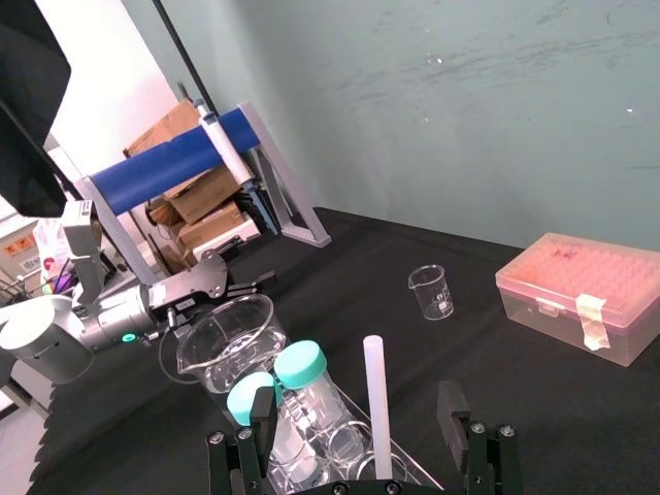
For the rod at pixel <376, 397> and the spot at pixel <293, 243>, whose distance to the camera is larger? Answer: spot at pixel <293, 243>
